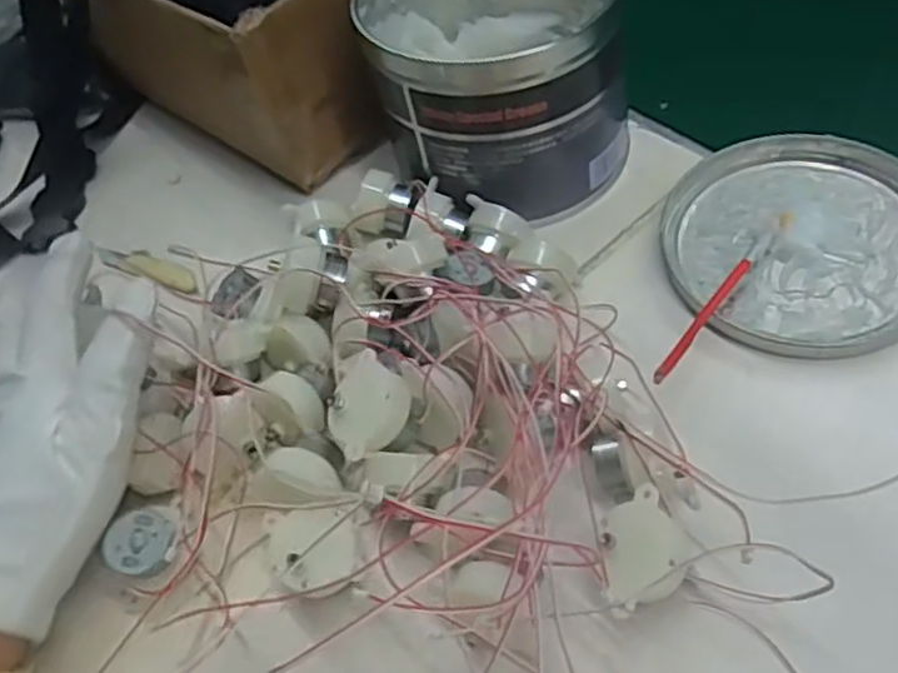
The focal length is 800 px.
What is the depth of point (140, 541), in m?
0.296
